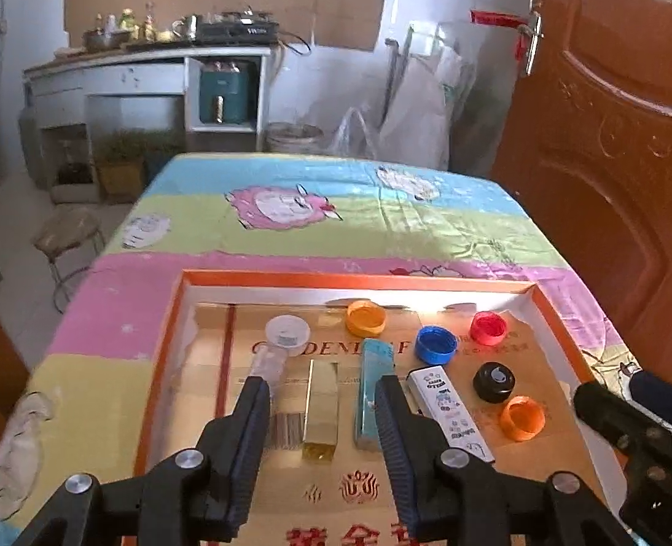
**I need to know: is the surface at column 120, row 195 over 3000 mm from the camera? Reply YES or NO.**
NO.

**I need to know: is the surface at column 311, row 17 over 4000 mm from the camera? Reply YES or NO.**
NO.

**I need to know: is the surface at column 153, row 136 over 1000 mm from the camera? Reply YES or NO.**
YES.

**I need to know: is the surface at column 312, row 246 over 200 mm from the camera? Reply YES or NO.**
YES.

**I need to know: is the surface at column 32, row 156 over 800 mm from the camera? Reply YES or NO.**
YES.

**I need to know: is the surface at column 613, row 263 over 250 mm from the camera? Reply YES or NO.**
YES.

